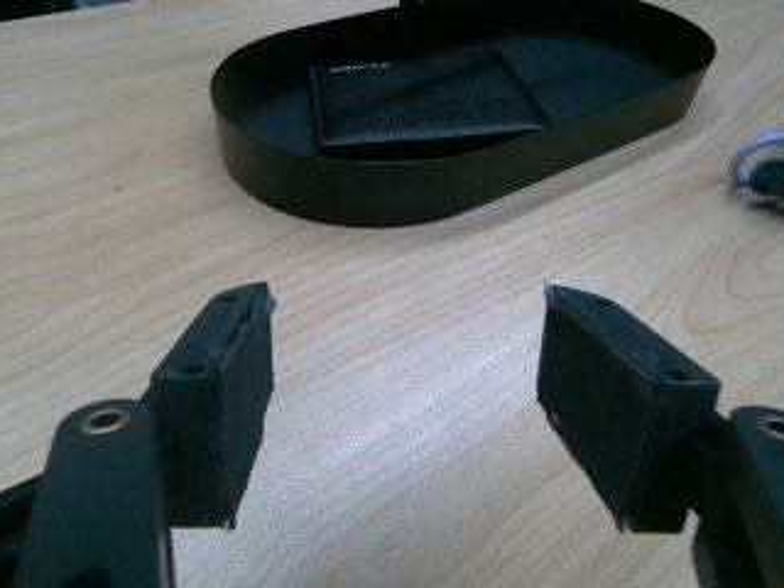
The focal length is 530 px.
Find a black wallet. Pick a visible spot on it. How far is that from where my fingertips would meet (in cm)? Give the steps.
Where the fingertips would meet: at (401, 329), depth ≈ 11.4 cm
Black wallet: at (437, 104), depth ≈ 25.9 cm
Forward = object depth - fingertip depth = 25.9 - 11.4 = 14.5 cm
Right of the fingertips ≈ 3.0 cm
Down from the fingertips ≈ -10.0 cm
Total distance = √(forward² + right² + down²) = √(14.5² + 3.0² + (-10.0)²) = 17.9 cm
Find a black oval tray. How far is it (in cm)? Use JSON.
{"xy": [608, 57], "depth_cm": 35.5}
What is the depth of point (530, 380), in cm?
17.0
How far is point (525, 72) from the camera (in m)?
0.334
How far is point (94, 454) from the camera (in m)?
0.061
